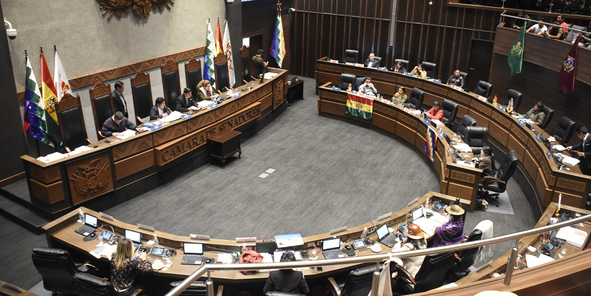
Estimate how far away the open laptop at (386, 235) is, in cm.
546.9
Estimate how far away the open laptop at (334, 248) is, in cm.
519.5
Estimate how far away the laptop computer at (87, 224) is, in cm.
544.5
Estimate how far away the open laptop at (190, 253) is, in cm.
502.3
